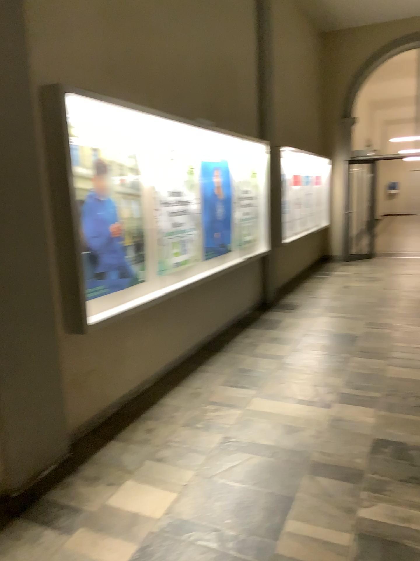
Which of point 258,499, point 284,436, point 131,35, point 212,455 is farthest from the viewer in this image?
point 131,35

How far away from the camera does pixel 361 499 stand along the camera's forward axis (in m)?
2.36

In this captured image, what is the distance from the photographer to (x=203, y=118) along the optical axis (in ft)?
14.8

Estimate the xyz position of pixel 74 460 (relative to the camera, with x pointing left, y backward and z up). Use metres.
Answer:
(0.82, -2.81, -1.12)

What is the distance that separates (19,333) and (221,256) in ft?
9.26

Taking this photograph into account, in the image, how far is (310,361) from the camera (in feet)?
14.0

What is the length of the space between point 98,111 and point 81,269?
40.2 inches

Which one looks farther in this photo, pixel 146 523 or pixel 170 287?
pixel 170 287

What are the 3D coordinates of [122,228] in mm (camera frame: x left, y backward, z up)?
(622, -3334, 333)

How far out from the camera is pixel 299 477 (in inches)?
101

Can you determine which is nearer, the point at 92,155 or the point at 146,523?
the point at 146,523

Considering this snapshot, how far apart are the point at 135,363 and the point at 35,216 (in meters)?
1.54

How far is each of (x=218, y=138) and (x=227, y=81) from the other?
2.45 feet

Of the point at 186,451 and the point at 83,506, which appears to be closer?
the point at 83,506

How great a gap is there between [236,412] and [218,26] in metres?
3.78

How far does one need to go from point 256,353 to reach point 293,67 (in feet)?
9.16

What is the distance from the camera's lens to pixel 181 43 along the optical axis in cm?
412

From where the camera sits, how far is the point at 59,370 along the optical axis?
2.70m

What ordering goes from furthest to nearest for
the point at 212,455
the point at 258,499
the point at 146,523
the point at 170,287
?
the point at 170,287 > the point at 212,455 > the point at 258,499 > the point at 146,523

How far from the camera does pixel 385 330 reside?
4.95 metres

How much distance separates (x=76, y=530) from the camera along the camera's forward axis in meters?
2.22

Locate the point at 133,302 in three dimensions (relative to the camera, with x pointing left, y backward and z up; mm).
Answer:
(571, -3500, -211)

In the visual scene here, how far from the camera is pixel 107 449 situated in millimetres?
2922
